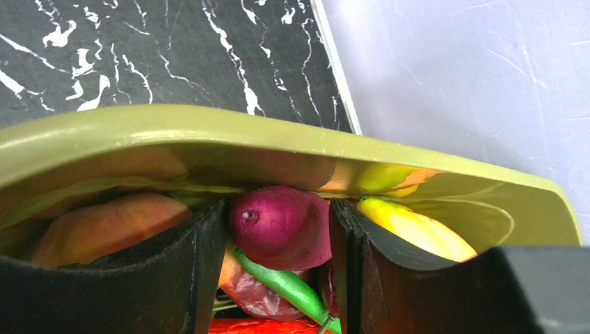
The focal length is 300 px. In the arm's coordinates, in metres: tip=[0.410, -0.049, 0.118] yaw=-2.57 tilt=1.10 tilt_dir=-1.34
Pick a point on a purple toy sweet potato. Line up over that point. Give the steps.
Purple toy sweet potato: pixel (281, 209)
Spot straight below the gripper: (278, 204)
Error right in the picture: about -0.007 m
Error up in the picture: about -0.002 m
Picture right, in the arm's axes = (cos(yaw), sin(yaw)) = (cos(-2.57), sin(-2.57)) = (-0.841, -0.541)
Picture up, in the arm's axes = (-sin(yaw), cos(yaw)) = (0.541, -0.841)
Move = error right * picture right + error up * picture up = -0.007 * (-0.841, -0.541) + (-0.002) * (0.541, -0.841) = (0.005, 0.005) m
Goal = tip + move = (0.410, -0.049) + (0.005, 0.005) = (0.415, -0.044) m
Distance to move = sqrt(0.005^2 + 0.005^2) = 0.007 m
Lined up already (within 0.02 m)? 0.007 < 0.02, so yes
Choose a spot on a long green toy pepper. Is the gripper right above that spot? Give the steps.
Long green toy pepper: pixel (277, 282)
Spot straight below the gripper: (278, 204)
Error right in the picture: about 0.025 m
Error up in the picture: about -0.050 m
Picture right, in the arm's axes = (cos(yaw), sin(yaw)) = (cos(-2.57), sin(-2.57)) = (-0.841, -0.541)
Picture up, in the arm's axes = (-sin(yaw), cos(yaw)) = (0.541, -0.841)
Move = error right * picture right + error up * picture up = 0.025 * (-0.841, -0.541) + (-0.050) * (0.541, -0.841) = (-0.048, 0.029) m
Goal = tip + move = (0.410, -0.049) + (-0.048, 0.029) = (0.362, -0.020) m
Distance to move = sqrt((-0.048)^2 + 0.029^2) = 0.056 m
Lined up (within 0.02 m)? 0.056 >= 0.02, so no
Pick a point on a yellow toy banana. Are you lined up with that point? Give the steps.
Yellow toy banana: pixel (410, 225)
Spot straight below the gripper: (278, 204)
Error right in the picture: about 0.115 m
Error up in the picture: about -0.016 m
Picture right, in the arm's axes = (cos(yaw), sin(yaw)) = (cos(-2.57), sin(-2.57)) = (-0.841, -0.541)
Picture up, in the arm's axes = (-sin(yaw), cos(yaw)) = (0.541, -0.841)
Move = error right * picture right + error up * picture up = 0.115 * (-0.841, -0.541) + (-0.016) * (0.541, -0.841) = (-0.105, -0.049) m
Goal = tip + move = (0.410, -0.049) + (-0.105, -0.049) = (0.305, -0.098) m
Distance to move = sqrt((-0.105)^2 + (-0.049)^2) = 0.116 m
Lined up (within 0.02 m)? 0.116 >= 0.02, so no
